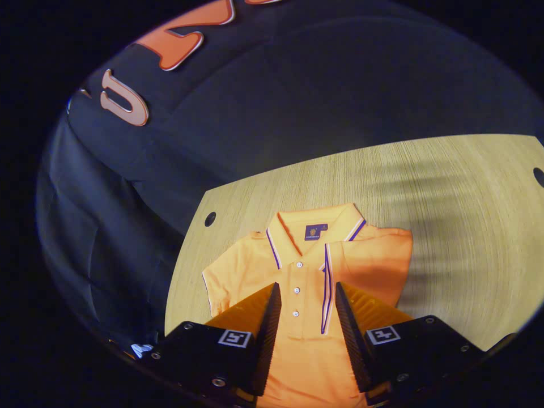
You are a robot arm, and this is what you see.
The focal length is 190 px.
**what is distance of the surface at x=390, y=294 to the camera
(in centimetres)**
14.8

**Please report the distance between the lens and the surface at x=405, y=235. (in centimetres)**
17.9

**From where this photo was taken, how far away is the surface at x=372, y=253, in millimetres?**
188

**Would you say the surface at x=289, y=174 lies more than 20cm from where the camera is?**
Yes

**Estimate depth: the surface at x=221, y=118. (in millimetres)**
317

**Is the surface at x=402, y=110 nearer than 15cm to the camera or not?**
No

